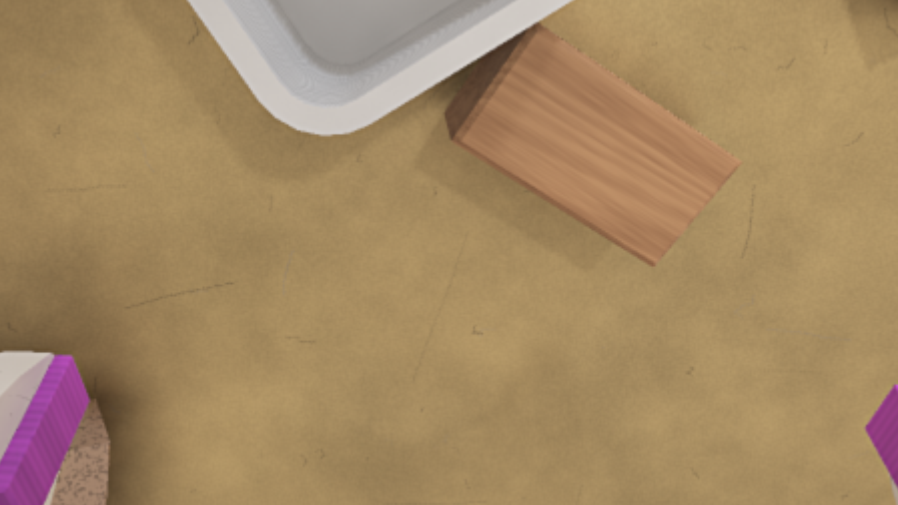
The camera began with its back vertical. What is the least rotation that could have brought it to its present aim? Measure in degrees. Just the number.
65
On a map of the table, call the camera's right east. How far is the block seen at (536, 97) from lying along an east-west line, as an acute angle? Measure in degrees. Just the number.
34
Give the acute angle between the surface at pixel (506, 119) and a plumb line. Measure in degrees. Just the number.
90
